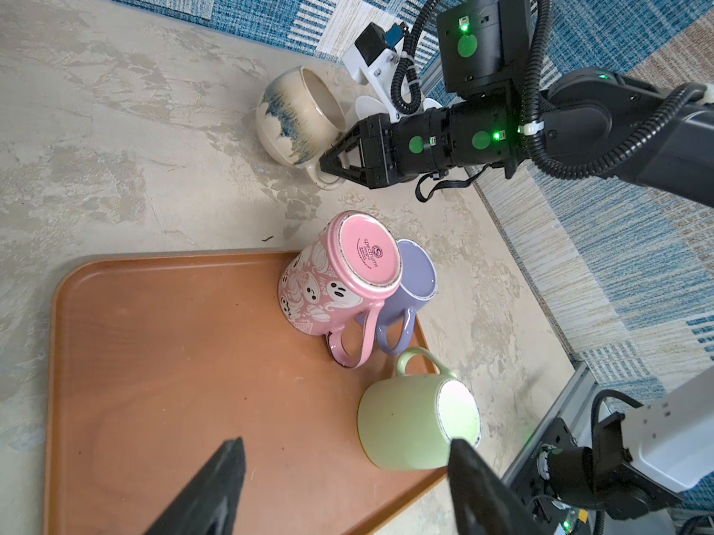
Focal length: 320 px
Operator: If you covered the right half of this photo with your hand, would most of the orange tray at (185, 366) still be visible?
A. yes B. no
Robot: A.
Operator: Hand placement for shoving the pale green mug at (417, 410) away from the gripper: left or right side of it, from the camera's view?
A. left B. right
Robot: A.
